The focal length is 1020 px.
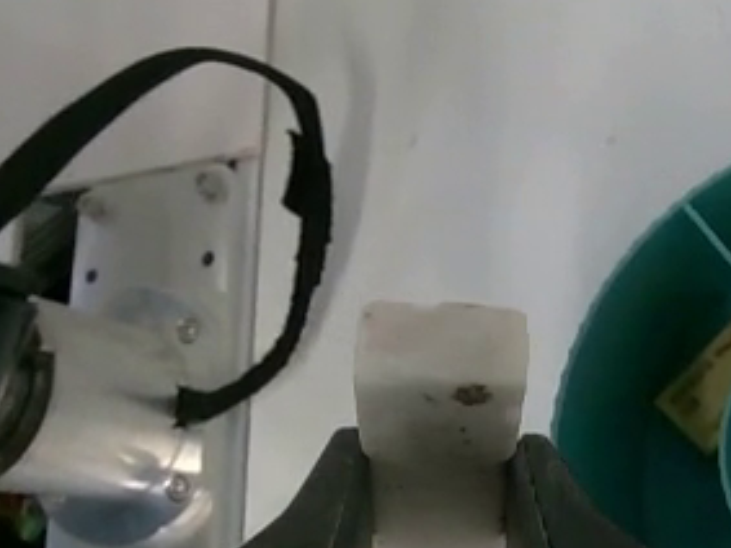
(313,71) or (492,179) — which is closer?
(492,179)

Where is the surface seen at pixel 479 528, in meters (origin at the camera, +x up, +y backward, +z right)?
(-0.036, -0.141, 0.016)

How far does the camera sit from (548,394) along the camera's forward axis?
12.83 inches

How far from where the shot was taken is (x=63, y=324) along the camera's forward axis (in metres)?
0.341

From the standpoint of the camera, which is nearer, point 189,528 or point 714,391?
point 714,391

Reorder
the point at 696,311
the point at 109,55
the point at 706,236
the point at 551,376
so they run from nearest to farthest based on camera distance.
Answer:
the point at 706,236, the point at 696,311, the point at 551,376, the point at 109,55

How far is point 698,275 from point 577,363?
39mm

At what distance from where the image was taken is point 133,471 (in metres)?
0.363

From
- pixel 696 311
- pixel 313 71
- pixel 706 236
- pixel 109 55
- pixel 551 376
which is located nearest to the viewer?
pixel 706 236

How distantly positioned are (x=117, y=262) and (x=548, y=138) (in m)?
0.183

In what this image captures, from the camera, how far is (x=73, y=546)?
0.397m

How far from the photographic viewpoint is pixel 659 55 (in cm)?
33.8

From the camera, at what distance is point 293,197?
0.350 m

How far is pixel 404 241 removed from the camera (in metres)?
0.370

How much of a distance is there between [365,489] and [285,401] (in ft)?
0.826

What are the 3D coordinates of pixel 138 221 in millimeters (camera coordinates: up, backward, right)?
(21, -422, -91)

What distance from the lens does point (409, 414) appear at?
0.422 feet

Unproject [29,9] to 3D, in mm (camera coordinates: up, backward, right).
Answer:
(126, -504, -159)

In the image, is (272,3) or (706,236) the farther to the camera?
(272,3)

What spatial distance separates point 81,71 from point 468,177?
206 mm

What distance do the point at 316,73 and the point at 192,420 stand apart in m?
0.144

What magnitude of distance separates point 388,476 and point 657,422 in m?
0.152

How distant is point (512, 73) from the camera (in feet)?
1.197
